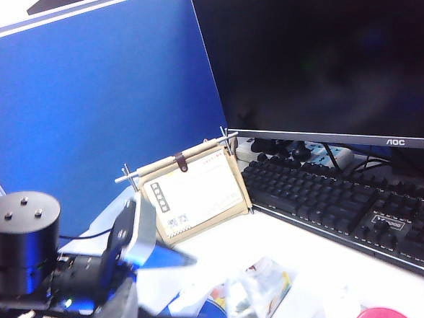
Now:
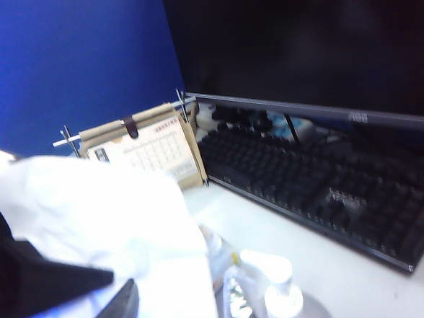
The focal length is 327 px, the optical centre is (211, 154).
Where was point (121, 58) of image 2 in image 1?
[167, 102]
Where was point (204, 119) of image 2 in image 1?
[244, 151]
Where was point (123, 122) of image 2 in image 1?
[175, 158]
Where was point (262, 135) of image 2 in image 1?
[302, 163]
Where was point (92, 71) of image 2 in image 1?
[142, 115]
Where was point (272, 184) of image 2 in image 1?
[317, 209]
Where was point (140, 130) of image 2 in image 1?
[189, 165]
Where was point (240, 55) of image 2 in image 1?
[278, 93]
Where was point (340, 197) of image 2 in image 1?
[385, 219]
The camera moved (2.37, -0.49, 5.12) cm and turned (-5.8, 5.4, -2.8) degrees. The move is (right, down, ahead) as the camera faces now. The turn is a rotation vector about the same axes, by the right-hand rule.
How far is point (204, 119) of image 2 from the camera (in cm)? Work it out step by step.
Match in image 1: (244, 151)
Lens distortion: small
With the camera's turn undone = (244, 151) rotated by (5.8, -5.4, 2.8) degrees = (214, 119)
Parallax in x = 214 - 204 = 10 px
Pixels from centre = 214 - 211 = 3 px
Depth = (focal length × move right - pixels from centre × move ahead) / parallax = (327 × 2.37 - 3 × 5.12) / 10 = (774.99 - 15.36) / 10 = 759.63 / 10 = 76.0 cm
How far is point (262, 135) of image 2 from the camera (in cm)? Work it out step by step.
Match in image 1: (302, 163)
Lens distortion: small
With the camera's turn undone = (302, 163) rotated by (5.8, -5.4, 2.8) degrees = (270, 134)
Parallax in x = 270 - 262 = 8 px, too small to triangulate
Depth by eye ≈ 63.2 cm
